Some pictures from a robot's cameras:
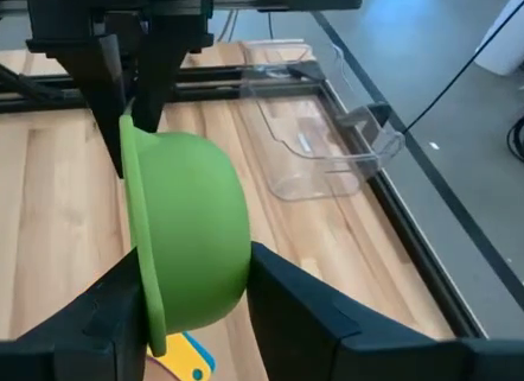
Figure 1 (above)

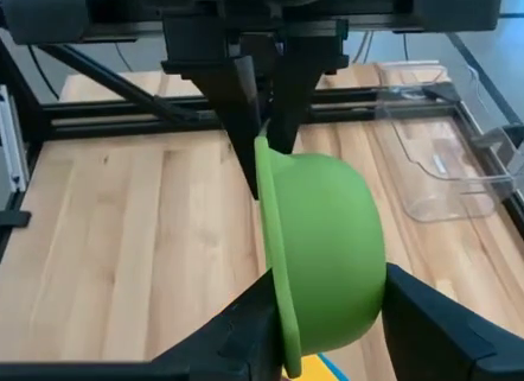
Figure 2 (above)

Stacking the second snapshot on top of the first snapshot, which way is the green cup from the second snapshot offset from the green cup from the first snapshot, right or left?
right
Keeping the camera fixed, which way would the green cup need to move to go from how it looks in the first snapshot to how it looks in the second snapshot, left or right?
right
